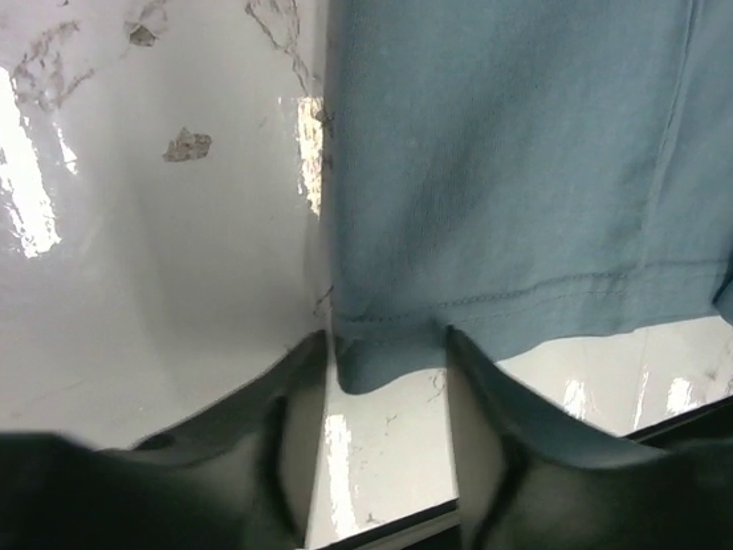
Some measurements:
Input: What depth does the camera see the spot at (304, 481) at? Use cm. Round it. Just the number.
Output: 11
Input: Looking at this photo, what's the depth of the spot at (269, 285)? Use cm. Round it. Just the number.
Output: 14
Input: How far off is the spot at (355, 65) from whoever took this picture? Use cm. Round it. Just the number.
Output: 13
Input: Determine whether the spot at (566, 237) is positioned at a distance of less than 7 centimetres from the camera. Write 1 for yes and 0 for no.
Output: 0
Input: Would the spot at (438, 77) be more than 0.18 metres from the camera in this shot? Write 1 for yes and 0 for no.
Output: 0
